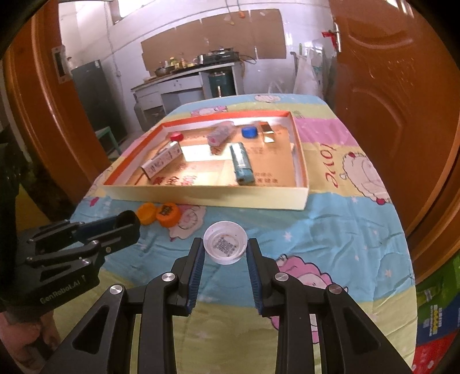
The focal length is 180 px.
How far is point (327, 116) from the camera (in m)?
0.359
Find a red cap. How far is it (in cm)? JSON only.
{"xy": [176, 137], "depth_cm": 35.3}
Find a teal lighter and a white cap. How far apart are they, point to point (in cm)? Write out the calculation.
Teal lighter: pixel (243, 170), depth ≈ 22.5 cm
White cap: pixel (224, 239), depth ≈ 12.4 cm
Offset across the image ≈ 6.8 cm
Depth offset = 22.5 - 12.4 = 10.1 cm
Straight-line distance = √(offset across the image² + depth offset²) = √(6.8² + 10.1²) = 12.2 cm
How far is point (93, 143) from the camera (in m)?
0.307
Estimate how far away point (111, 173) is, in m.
0.260
